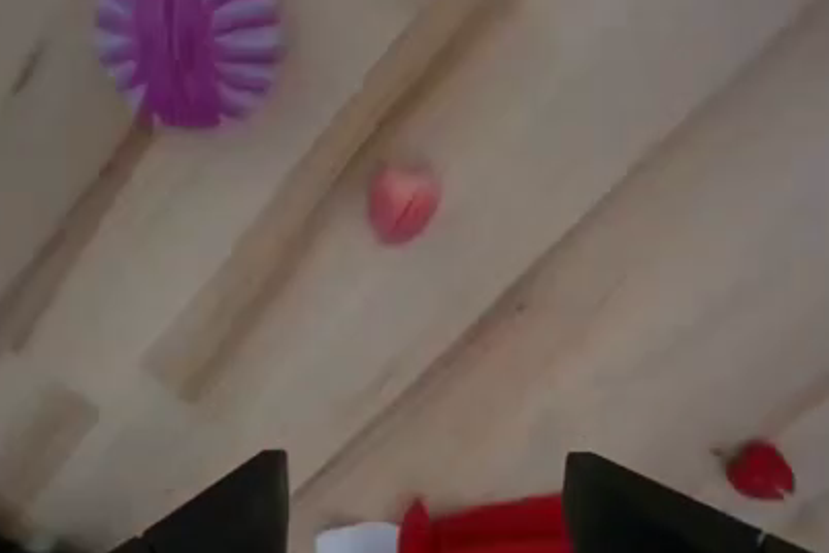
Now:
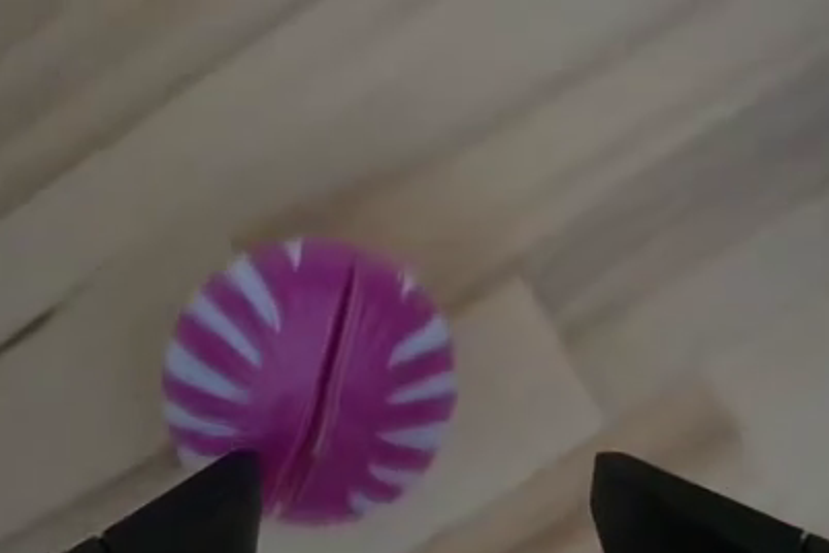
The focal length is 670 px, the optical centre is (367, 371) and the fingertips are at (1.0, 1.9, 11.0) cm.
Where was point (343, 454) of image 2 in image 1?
[196, 57]
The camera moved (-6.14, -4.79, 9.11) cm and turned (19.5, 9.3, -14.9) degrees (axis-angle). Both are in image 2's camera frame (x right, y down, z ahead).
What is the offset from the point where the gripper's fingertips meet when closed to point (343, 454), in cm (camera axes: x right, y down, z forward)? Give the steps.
Match in image 1: (196, 57)
Lens distortion: small
With the camera's turn undone = (196, 57) rotated by (-19.5, -9.3, 14.9) degrees = (154, 252)
Disparity in y = 252 - 454 = -202 px
Pixels from centre = 252 - 371 = -119 px
Depth = (focal length * move down - pixels from centre * move ahead) / disparity = (670 * (-4.79) - (-119) * 9.11) / (-202) = (-3209.3 - (-1084.09)) / (-202) = -2125.21 / (-202) = 10.5 cm
Right of the camera = (x - centre x) * depth / focal length = (343 - 367) * 10.5 / 670 = -0.4 cm
Down from the camera = (y - centre y) * depth / focal length = (454 - 371) * 10.5 / 670 = 1.3 cm
From the fingertips = (right, down, depth) - fingertips = (-0.4, 1.3, 10.5) - (1.0, 1.9, 11.0) = (-1.4, -0.6, -0.5) cm
Would the fingertips close on that exact spot? yes
